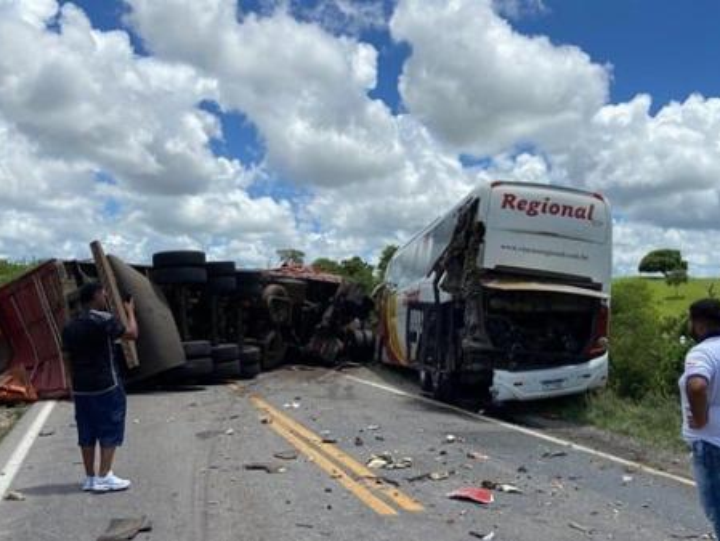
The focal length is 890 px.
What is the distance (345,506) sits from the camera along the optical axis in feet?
22.4

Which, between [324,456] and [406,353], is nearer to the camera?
[324,456]

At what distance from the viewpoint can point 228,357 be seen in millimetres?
17083

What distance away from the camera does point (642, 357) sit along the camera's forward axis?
14780 millimetres

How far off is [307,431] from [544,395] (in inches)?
156

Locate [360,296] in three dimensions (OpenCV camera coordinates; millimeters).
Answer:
(3, 641, 22264)

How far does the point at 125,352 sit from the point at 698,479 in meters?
10.1

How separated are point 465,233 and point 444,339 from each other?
180cm

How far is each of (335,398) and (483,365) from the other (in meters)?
2.94

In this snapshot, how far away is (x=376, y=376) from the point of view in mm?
19796

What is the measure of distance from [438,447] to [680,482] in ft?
8.78

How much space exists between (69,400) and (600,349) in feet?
27.1

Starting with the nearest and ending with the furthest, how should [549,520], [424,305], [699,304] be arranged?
[699,304]
[549,520]
[424,305]

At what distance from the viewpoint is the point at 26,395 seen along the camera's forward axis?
14146mm

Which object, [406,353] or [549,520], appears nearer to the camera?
[549,520]

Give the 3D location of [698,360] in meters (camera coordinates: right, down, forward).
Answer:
(1.78, 0.47, 4.63)

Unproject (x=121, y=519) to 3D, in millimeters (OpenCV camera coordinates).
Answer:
(-1718, 1789, 6479)

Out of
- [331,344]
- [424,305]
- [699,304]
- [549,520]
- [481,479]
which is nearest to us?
[699,304]

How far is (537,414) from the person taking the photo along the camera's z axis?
13421 mm

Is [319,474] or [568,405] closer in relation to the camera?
[319,474]

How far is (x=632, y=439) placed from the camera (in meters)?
11.2

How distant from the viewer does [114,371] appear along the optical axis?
7711 mm

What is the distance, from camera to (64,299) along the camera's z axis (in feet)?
47.6
